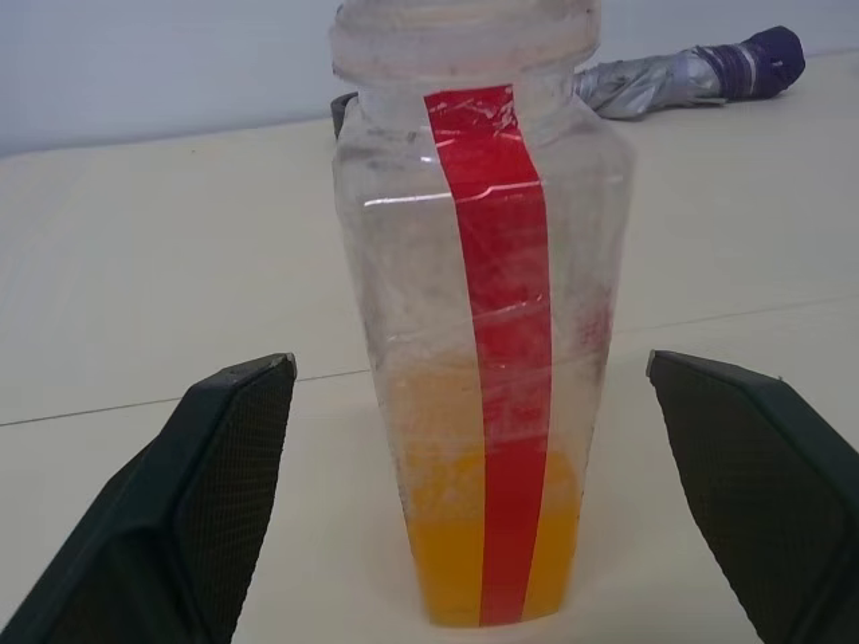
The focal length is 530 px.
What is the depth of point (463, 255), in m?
0.075
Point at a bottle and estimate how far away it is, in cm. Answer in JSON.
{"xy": [481, 184], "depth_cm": 7.1}
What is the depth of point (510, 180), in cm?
7.1
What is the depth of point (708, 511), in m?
0.086
